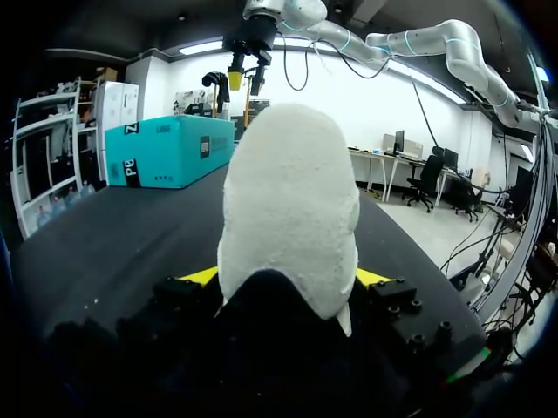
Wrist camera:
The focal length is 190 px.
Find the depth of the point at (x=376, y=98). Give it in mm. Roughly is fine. ~2571 mm
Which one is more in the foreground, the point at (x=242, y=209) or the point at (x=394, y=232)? the point at (x=242, y=209)
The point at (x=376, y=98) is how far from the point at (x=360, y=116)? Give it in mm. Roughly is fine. ~497 mm
